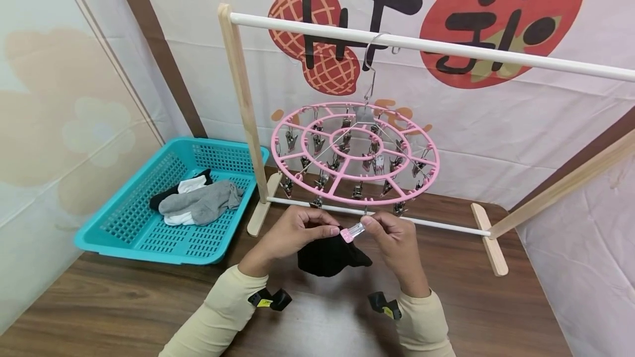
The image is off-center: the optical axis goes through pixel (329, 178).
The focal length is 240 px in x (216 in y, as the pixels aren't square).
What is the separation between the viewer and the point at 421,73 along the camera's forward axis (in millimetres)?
470

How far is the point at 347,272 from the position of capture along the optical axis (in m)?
0.528

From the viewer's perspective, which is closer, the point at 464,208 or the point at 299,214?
the point at 299,214

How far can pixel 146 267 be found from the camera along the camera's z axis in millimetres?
500

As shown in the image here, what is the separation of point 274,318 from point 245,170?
1.389 ft

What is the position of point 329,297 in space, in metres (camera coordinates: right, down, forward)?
(0.000, 0.272, 0.489)

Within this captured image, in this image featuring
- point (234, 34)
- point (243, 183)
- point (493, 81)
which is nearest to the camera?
point (234, 34)

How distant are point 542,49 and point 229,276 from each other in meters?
0.650

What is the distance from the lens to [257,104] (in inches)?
21.75

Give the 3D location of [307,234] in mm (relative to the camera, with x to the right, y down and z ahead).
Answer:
(-31, 91, 343)

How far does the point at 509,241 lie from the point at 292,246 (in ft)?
1.987

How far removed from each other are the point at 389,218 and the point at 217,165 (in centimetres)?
54.3

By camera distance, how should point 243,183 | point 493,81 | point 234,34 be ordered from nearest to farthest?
point 234,34 < point 493,81 < point 243,183

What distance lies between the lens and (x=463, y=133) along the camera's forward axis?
567 mm

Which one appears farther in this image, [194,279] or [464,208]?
[464,208]

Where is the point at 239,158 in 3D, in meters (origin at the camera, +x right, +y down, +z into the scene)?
(-0.254, -0.060, 0.674)

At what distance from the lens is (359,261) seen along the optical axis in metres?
0.351

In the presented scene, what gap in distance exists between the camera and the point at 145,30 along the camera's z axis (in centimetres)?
45.4

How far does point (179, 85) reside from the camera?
556 mm

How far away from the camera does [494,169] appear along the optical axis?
0.620 m

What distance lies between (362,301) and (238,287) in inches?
10.89

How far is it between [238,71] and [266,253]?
28.7cm

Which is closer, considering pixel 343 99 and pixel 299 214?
pixel 299 214
